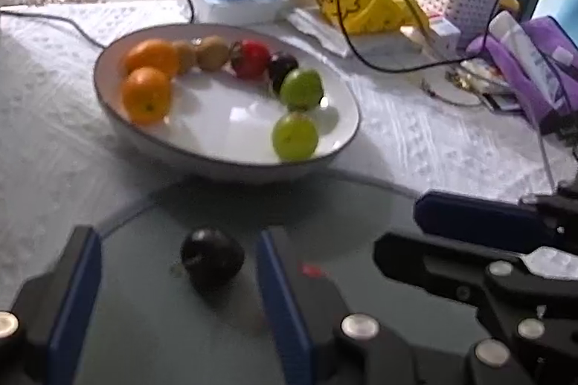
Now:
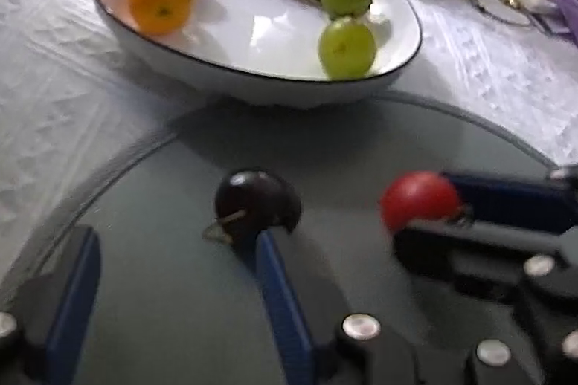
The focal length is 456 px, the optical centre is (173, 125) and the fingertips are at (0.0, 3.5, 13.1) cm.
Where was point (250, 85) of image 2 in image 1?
[214, 168]
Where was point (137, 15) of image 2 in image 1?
[128, 108]
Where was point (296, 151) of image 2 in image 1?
[249, 219]
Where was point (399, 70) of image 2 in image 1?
[337, 154]
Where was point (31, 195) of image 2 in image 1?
[45, 243]
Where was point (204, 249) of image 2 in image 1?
[174, 287]
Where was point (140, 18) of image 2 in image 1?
[131, 111]
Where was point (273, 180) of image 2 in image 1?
[224, 238]
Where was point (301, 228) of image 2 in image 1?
[248, 275]
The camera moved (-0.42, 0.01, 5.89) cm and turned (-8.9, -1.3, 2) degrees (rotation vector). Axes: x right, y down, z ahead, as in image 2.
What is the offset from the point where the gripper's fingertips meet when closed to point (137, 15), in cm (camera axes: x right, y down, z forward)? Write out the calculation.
In image 1: (128, 108)
Lens distortion: too large to triangulate
Depth ≈ 20.8 cm
Right of the camera ≈ -1.7 cm
Down from the camera ≈ -5.2 cm
From the fingertips = (right, down, depth) − fingertips = (-1.7, -5.2, 20.8) − (0.0, 3.5, 13.1) = (-1.7, -8.7, 7.7) cm
Between the fingers? no
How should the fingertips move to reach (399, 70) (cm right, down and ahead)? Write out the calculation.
In image 1: (337, 154)
Lens distortion: too large to triangulate
Depth ≈ 17.9 cm
Right of the camera ≈ 9.8 cm
Down from the camera ≈ -2.4 cm
From the fingertips = (right, down, depth) − fingertips = (9.8, -2.4, 17.9) − (0.0, 3.5, 13.1) = (9.8, -5.9, 4.8) cm
Between the fingers? no
